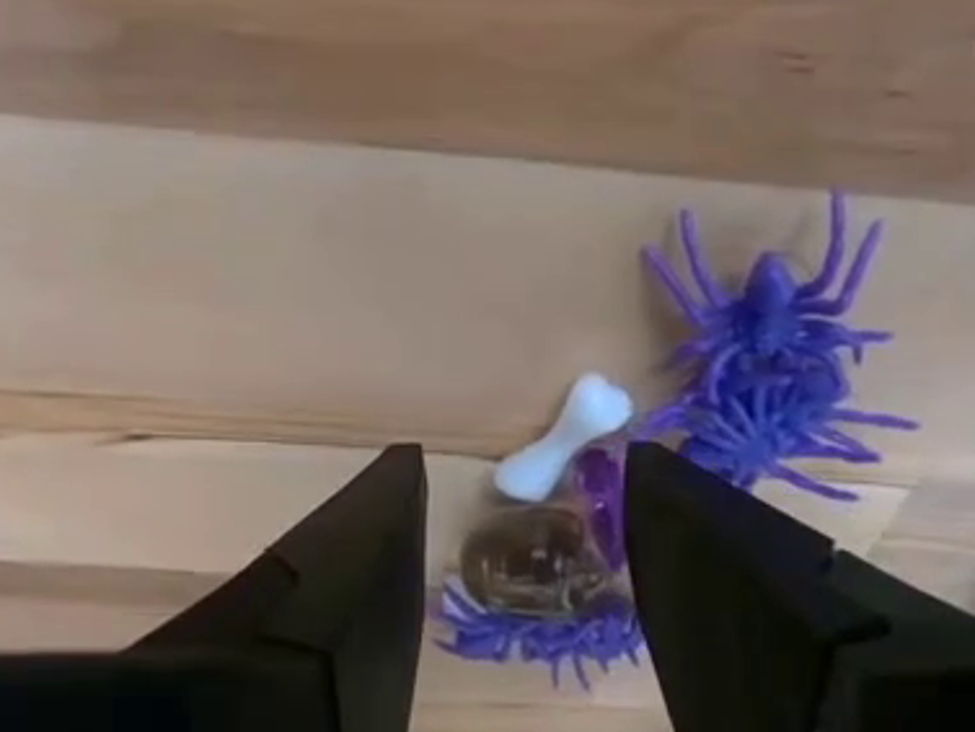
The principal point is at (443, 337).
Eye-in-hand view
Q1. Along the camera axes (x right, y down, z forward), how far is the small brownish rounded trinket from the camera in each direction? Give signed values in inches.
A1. (0.5, 1.5, 5.7)

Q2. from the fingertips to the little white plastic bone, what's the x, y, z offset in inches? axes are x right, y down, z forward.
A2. (0.2, -0.1, 0.7)

